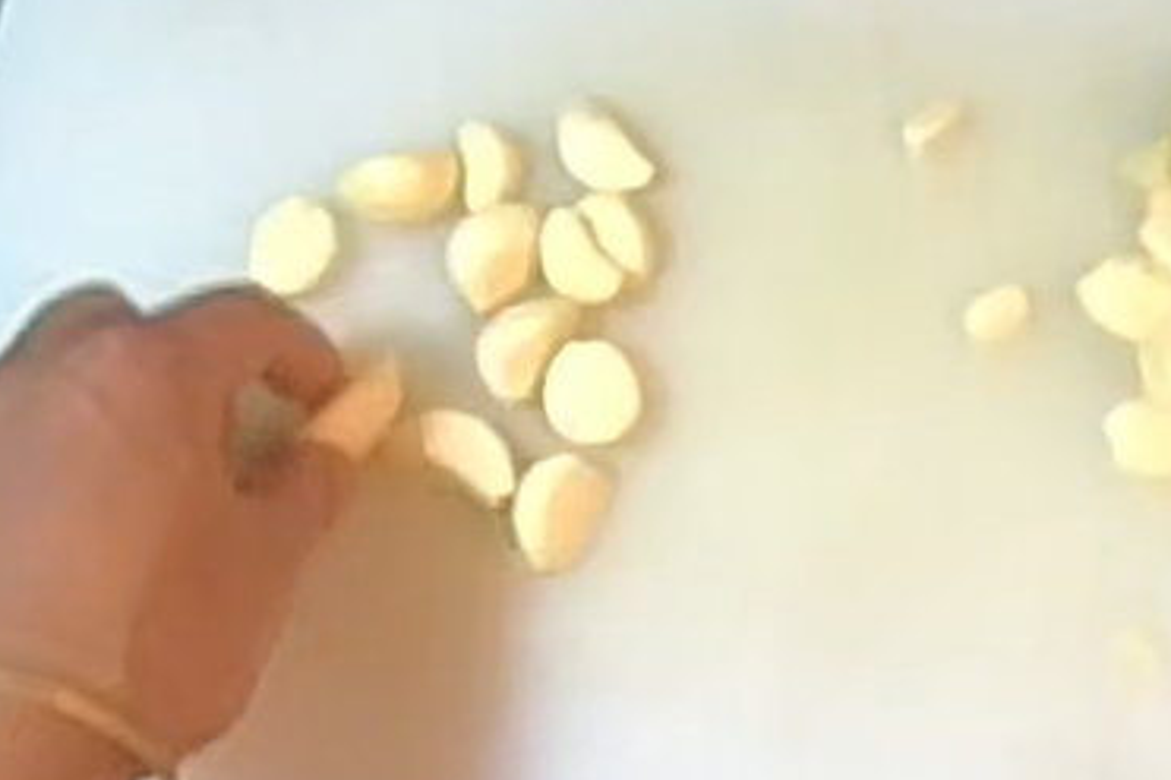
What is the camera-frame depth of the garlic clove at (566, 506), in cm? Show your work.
Edge pixels: (560, 452), (560, 573)
Physical size across the view ≈ 3.0 cm
Size in the image = 573 − 452 = 121 px
Focal length ≈ 2300 px
Distance from the camera = focal length × physical size ÷ size in the image = 2300 × 3.0 ÷ 121 = 57.0 cm
